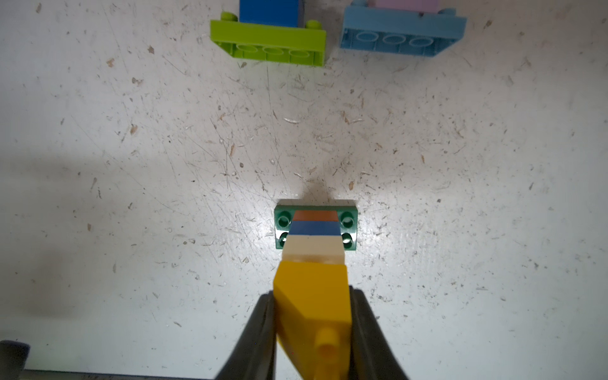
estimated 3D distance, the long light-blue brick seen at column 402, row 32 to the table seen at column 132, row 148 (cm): 20
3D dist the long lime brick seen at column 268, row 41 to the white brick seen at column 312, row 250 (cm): 11
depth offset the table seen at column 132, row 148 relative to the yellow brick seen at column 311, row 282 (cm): 8
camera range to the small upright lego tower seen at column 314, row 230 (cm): 13
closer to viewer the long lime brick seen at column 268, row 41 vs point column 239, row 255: long lime brick seen at column 268, row 41
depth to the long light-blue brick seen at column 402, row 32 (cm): 12
